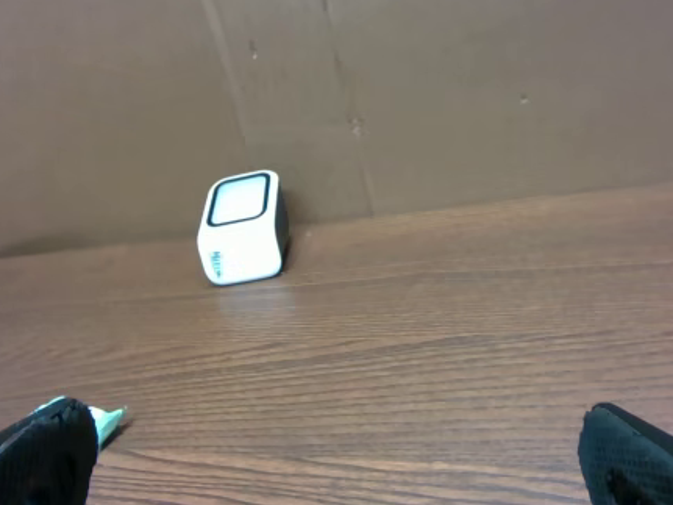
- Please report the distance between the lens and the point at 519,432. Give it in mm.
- 309 mm
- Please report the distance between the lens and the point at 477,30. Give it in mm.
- 526 mm
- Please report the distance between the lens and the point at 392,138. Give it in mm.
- 604 mm
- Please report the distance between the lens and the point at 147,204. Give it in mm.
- 751 mm
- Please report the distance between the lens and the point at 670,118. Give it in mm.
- 520 mm
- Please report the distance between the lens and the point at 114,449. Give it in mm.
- 379 mm
